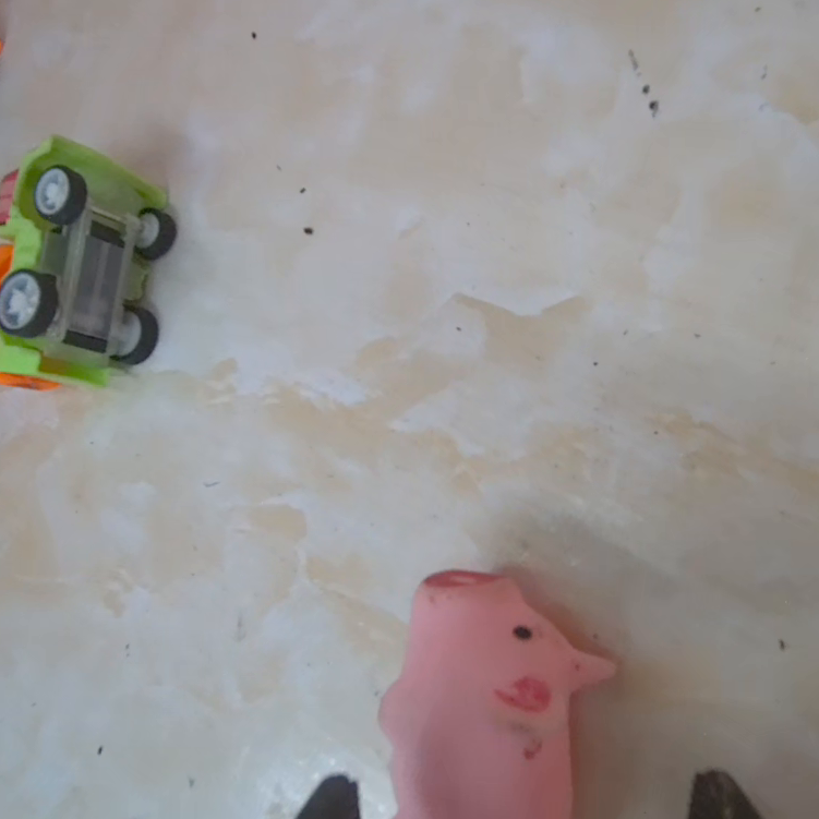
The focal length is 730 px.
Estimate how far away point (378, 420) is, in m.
0.15
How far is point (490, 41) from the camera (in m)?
0.16
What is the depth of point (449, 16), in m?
0.16
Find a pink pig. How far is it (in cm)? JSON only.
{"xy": [485, 746], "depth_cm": 10.7}
